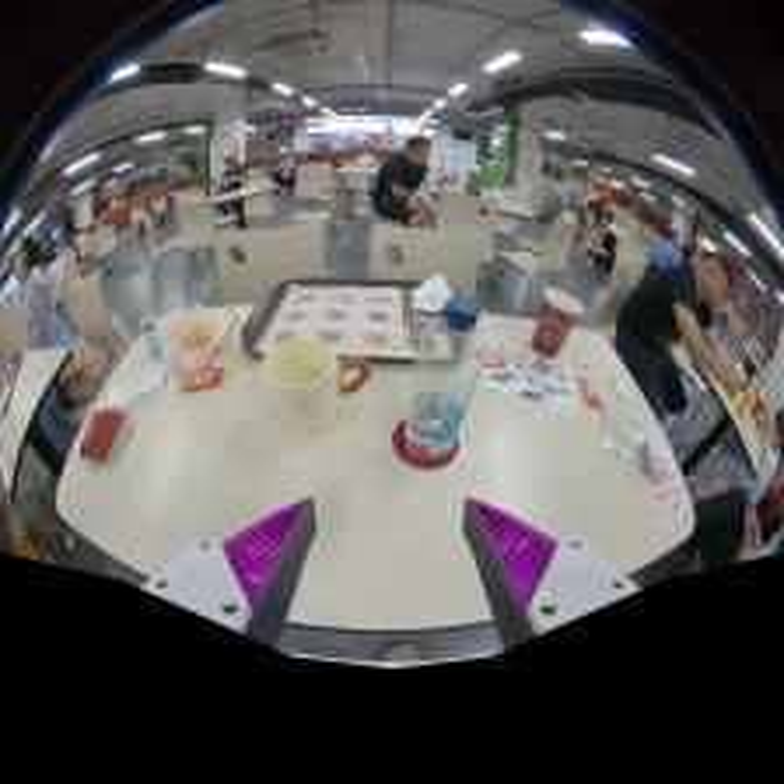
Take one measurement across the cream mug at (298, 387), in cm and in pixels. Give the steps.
Physical span ≈ 10.2 cm
Endpoints: (278, 411), (332, 351)
Span in the image = √((332 − 278)² + (411 − 351)²) = 81 px
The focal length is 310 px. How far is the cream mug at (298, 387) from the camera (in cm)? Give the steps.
Distance from the camera = focal length × physical span / span in the image = 310 × 10.2 / 81 = 39.0 cm
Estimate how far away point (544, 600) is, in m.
0.06
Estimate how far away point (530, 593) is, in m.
0.07
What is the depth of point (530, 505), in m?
0.35
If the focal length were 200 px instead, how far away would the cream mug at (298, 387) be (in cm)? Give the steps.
Distance from the camera = focal length × physical span / span in the image = 200 × 10.2 / 81 = 25.2 cm
